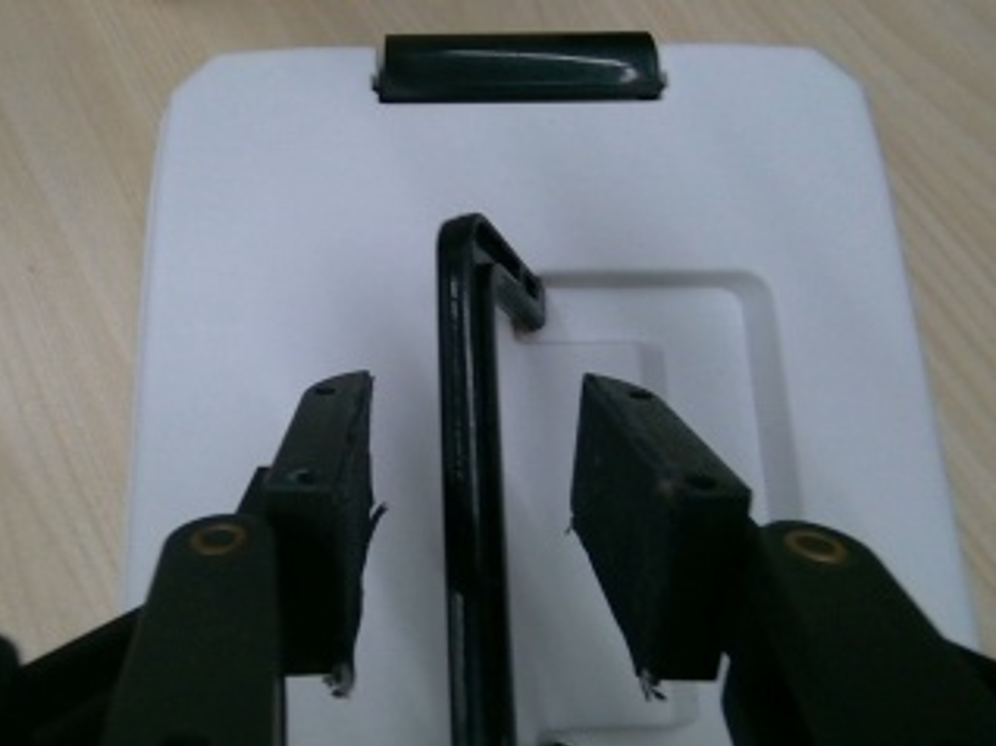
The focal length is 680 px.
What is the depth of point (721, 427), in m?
0.153
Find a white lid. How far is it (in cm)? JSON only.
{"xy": [277, 236], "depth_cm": 15.5}
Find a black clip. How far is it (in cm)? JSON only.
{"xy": [518, 67], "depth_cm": 16.3}
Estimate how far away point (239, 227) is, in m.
0.156
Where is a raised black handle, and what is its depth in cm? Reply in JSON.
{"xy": [465, 471], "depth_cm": 10.5}
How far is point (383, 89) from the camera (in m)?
0.162
